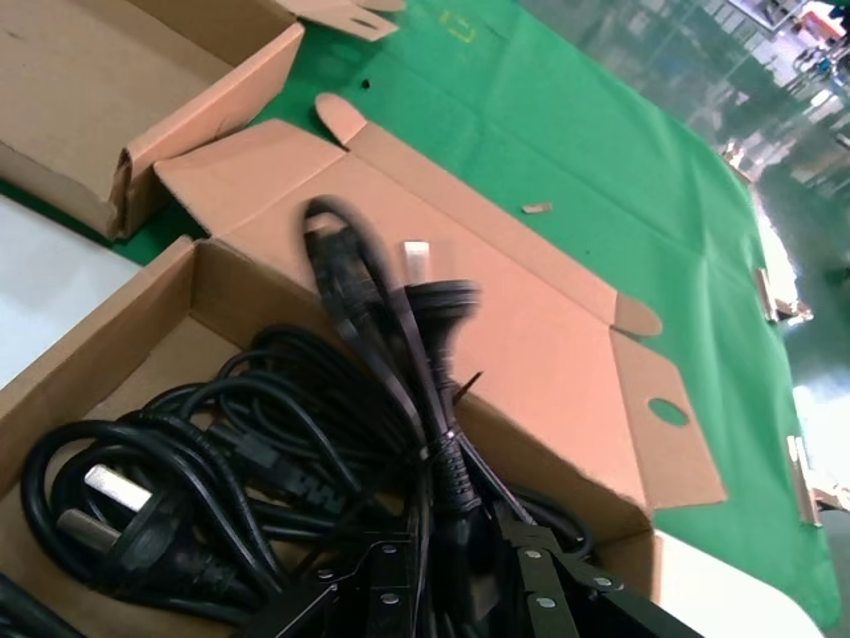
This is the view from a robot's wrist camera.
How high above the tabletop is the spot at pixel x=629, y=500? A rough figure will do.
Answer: Its height is 6cm.
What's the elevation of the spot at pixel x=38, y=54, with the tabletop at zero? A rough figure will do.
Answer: It's 0cm up.
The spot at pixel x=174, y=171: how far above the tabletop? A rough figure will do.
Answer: It's 5cm up.
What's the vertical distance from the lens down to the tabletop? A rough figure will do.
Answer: It's 24cm up.
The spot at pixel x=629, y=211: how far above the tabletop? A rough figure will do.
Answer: It's 0cm up.
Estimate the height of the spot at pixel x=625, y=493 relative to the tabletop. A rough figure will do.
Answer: Its height is 6cm.
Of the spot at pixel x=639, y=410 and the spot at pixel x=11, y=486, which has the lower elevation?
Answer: The spot at pixel x=11, y=486 is lower.
